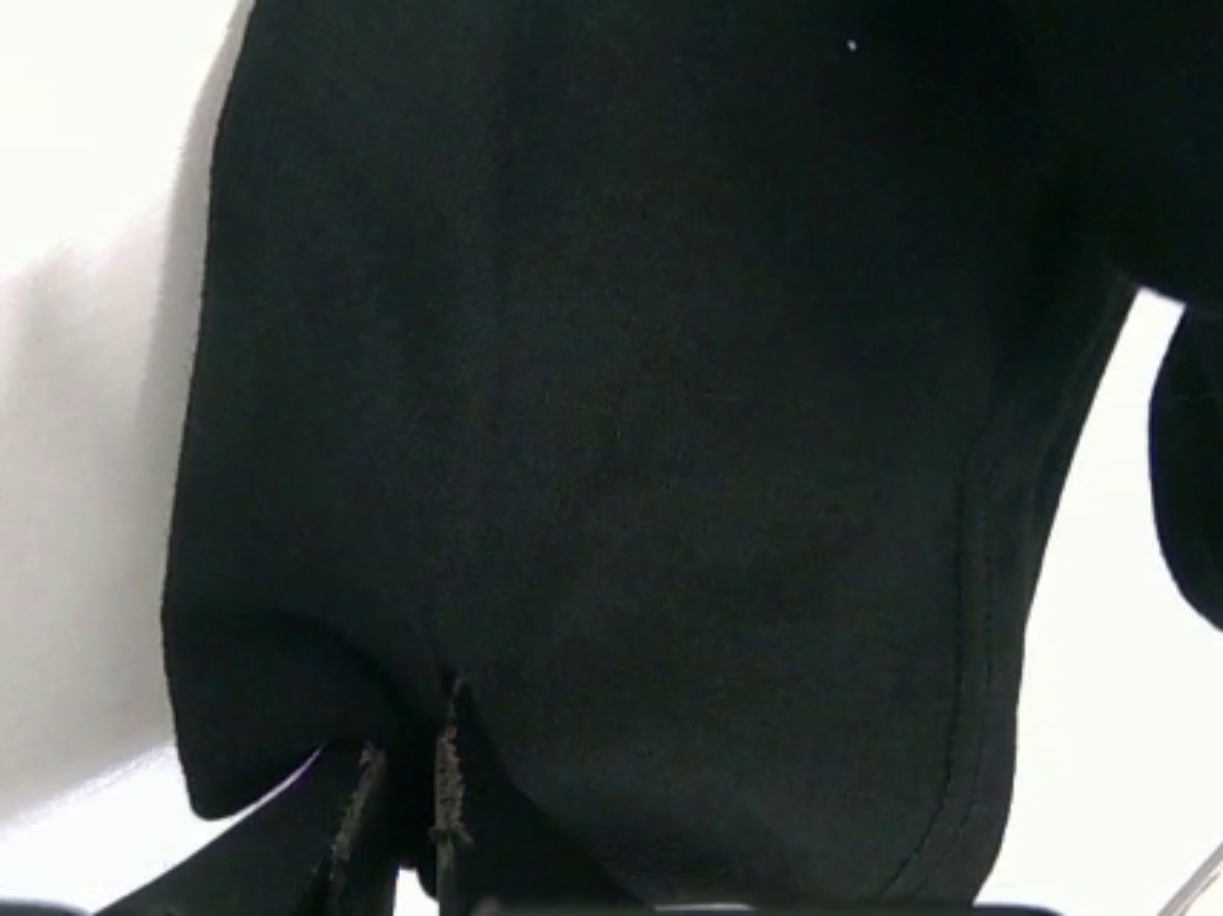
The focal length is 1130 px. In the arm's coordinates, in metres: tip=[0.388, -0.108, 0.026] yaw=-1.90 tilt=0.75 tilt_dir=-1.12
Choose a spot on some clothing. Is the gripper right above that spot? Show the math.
Clothing: pixel (687, 239)
Spot straight below the gripper: (367, 661)
Offset right in the image ~ 0.042 m
Offset up in the image ~ 0.057 m
Image right, in the arm's axes = (cos(yaw), sin(yaw)) = (cos(-1.90), sin(-1.90)) = (-0.323, -0.946)
Image up, in the arm's axes = (-sin(yaw), cos(yaw)) = (0.946, -0.323)
Move = offset right * image right + offset up * image up = 0.042 * (-0.323, -0.946) + 0.057 * (0.946, -0.323) = (0.040, -0.058) m
New position = tip + move = (0.388, -0.108) + (0.040, -0.058) = (0.428, -0.166) m
Distance to move = sqrt(0.040**2 + (-0.058)**2) = 0.070 m
Lined up (within 0.02 m)? 0.070 >= 0.02, so no
